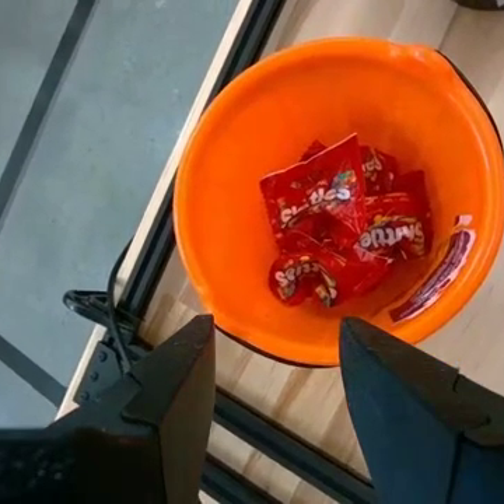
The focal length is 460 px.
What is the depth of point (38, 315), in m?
1.49
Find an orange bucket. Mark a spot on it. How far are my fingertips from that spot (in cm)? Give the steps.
Where the fingertips would meet: at (280, 336), depth ≈ 11.0 cm
Orange bucket: at (381, 90), depth ≈ 25.0 cm
Ahead = object depth - fingertip depth = 25.0 - 11.0 = 14.0 cm
Right of the fingertips ≈ 6.9 cm
Down from the fingertips ≈ -11.1 cm
Straight-line distance = sqrt(ahead^2 + right^2 + down^2) = sqrt(14.0^2 + 6.9^2 + (-11.1)^2) = 19.2 cm
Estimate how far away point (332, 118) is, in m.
0.29
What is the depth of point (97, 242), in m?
1.43
